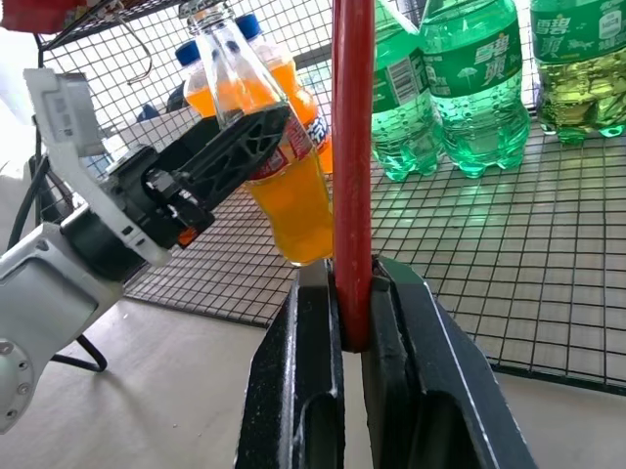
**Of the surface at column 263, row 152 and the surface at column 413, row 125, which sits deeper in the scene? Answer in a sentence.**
Between the surface at column 413, row 125 and the surface at column 263, row 152, the one that lies farther from the camera is the surface at column 413, row 125.

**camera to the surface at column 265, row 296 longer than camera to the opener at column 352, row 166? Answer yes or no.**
Yes.

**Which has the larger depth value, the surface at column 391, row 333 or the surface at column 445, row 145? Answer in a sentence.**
Ranking the surface at column 391, row 333 and the surface at column 445, row 145 by depth, the farther comes out as the surface at column 445, row 145.

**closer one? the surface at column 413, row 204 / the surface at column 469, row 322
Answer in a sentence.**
Depth-wise, of the surface at column 413, row 204 and the surface at column 469, row 322, the nearer is the surface at column 469, row 322.

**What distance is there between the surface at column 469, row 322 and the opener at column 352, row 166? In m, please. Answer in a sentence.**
The surface at column 469, row 322 and the opener at column 352, row 166 sit about 0.150m from each other.

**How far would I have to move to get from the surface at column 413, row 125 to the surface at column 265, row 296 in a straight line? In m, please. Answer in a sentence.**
The surface at column 265, row 296 lies at a distance from the surface at column 413, row 125 of about 0.170m.

